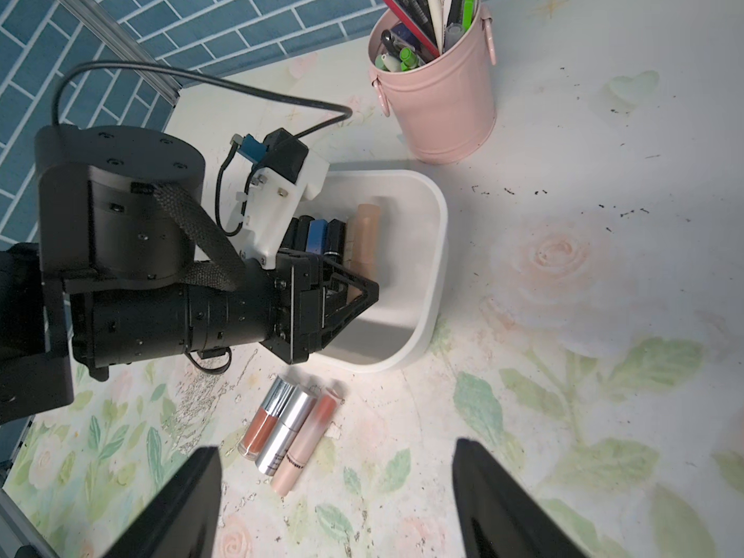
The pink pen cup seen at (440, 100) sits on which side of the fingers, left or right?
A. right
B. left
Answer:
A
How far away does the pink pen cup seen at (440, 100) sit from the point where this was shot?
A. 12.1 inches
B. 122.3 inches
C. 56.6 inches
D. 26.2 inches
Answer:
A
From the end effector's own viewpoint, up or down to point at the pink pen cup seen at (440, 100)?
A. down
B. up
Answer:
B
